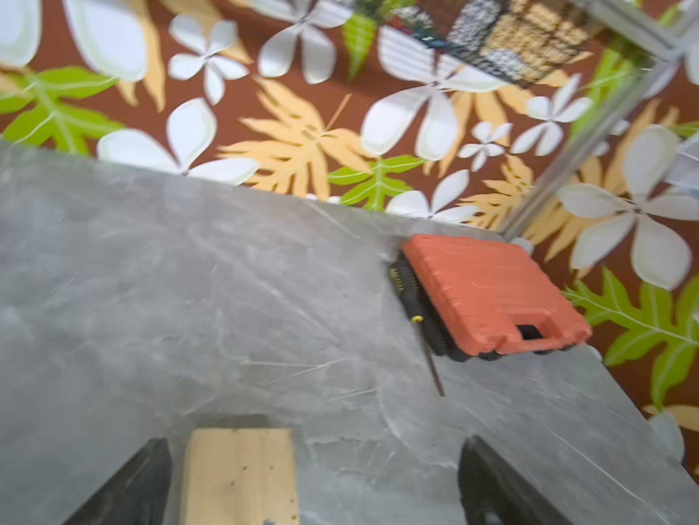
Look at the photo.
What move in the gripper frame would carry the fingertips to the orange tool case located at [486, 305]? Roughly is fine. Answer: 24 cm to the right / 17 cm down / 34 cm forward.
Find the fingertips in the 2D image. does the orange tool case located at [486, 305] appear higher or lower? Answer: Higher.
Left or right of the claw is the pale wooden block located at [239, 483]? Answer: Left.
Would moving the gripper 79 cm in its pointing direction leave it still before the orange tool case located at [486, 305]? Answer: No.
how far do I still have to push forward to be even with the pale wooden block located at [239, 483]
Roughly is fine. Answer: Approx. 9 cm.
